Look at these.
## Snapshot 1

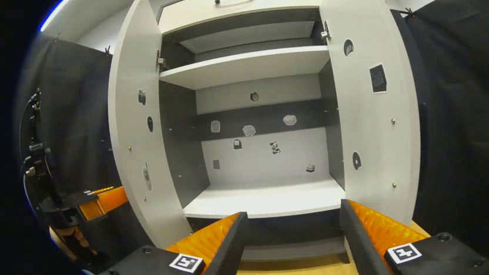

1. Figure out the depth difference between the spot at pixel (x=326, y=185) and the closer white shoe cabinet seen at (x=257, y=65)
Depth difference is 2 inches.
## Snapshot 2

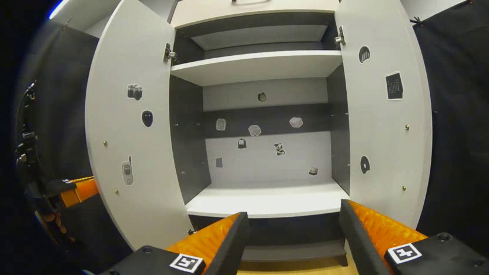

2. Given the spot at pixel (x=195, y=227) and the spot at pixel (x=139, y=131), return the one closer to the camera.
The spot at pixel (x=139, y=131) is in front.
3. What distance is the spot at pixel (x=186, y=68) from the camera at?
I'd estimate 12 inches.
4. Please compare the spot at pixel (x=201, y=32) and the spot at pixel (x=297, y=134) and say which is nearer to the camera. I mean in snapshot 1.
The spot at pixel (x=201, y=32) is closer.
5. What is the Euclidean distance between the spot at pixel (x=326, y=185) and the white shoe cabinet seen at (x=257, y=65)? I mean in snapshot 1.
approx 12 inches
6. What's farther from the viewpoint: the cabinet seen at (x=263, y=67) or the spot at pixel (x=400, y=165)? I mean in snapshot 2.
It would be the cabinet seen at (x=263, y=67).
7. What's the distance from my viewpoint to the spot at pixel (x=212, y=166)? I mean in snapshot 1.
I'd say 19 inches.
